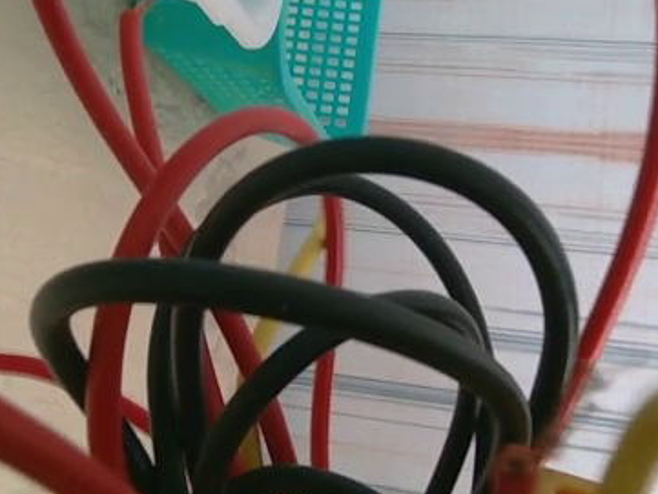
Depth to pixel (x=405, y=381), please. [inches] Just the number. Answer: 31.8
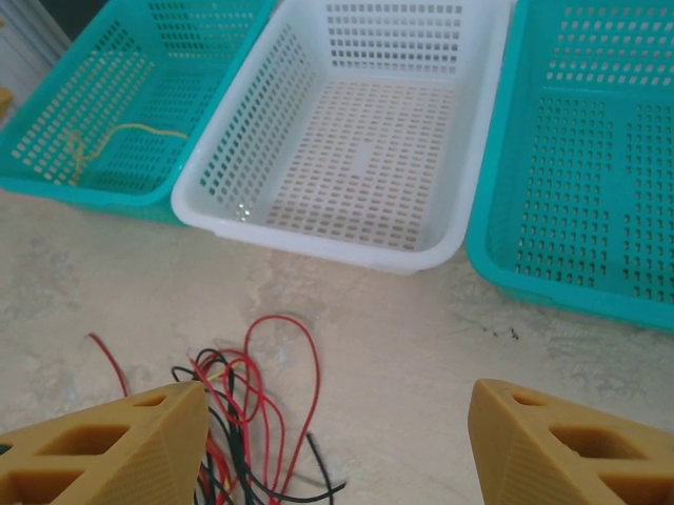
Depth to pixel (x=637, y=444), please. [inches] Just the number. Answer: 2.5
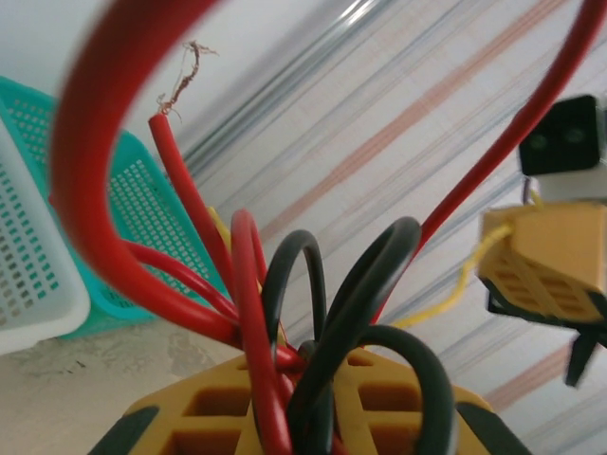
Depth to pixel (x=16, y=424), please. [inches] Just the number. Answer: 12.7
